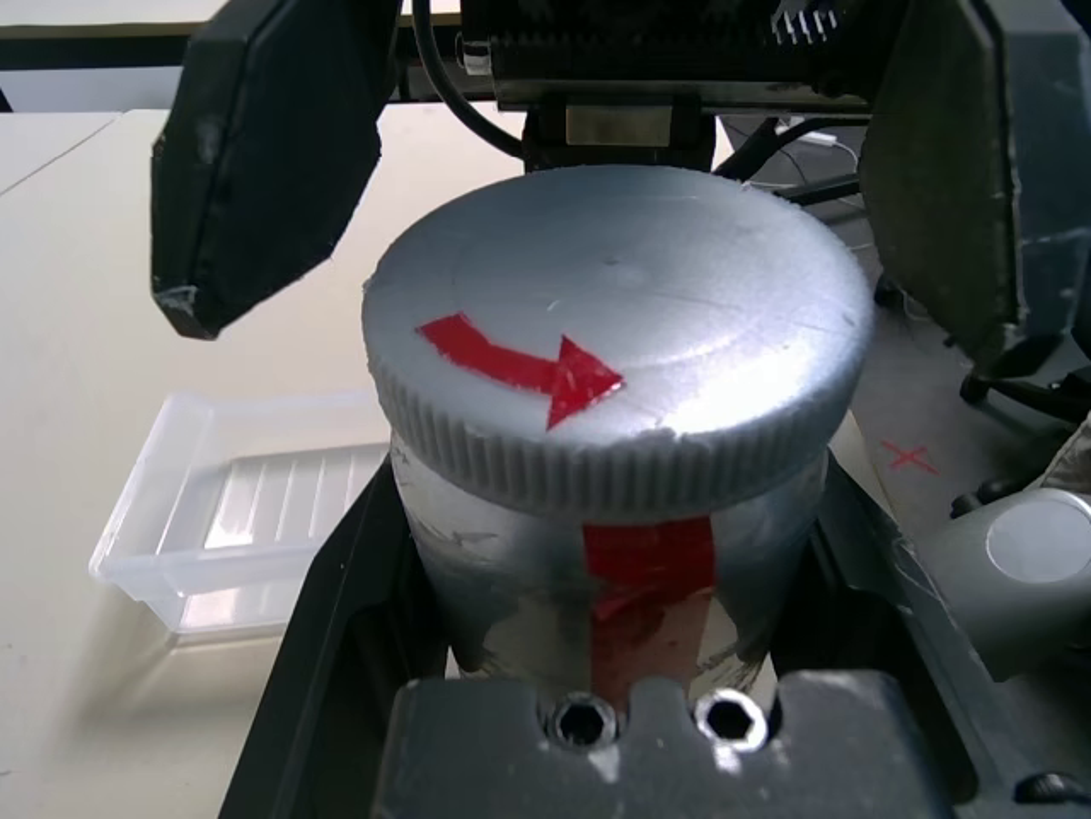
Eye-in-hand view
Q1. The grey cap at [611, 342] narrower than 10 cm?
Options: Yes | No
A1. Yes

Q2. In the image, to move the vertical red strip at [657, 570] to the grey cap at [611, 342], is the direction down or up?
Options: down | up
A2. up

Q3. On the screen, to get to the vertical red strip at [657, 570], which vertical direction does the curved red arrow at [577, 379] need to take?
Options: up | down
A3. down

